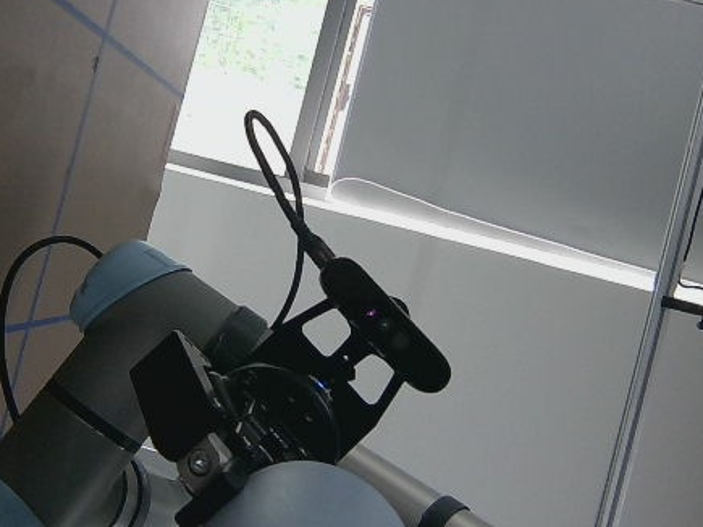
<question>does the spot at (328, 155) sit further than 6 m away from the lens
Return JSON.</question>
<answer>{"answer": false}</answer>
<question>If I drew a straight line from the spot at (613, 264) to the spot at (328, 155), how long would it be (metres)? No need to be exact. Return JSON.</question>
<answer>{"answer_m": 1.0}</answer>
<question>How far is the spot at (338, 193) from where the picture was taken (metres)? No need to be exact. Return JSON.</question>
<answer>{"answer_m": 2.5}</answer>
